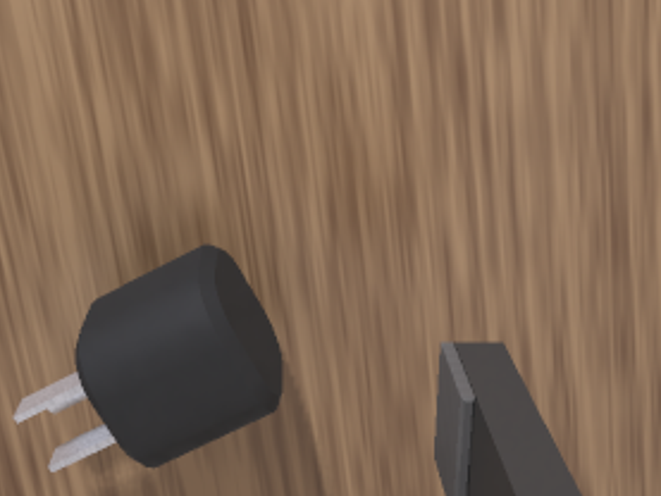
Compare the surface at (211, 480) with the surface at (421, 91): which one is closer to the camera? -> the surface at (421, 91)
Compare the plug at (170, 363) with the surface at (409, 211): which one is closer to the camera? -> the plug at (170, 363)
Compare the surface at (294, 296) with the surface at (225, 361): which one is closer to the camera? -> the surface at (225, 361)
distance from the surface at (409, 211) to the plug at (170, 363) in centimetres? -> approximately 6 cm
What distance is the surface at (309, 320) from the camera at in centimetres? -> approximately 19 cm
